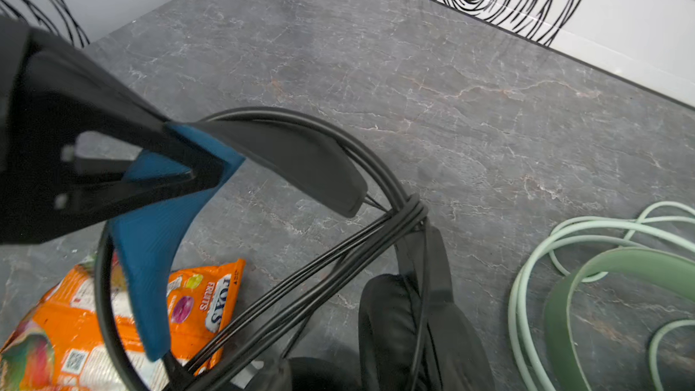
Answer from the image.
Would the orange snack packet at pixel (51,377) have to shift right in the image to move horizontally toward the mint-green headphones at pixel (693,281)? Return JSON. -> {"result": "yes"}
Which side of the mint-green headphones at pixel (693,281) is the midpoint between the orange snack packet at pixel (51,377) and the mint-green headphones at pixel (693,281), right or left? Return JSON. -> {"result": "left"}
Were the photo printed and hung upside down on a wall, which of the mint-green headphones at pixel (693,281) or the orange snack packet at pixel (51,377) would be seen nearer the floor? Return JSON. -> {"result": "the mint-green headphones"}
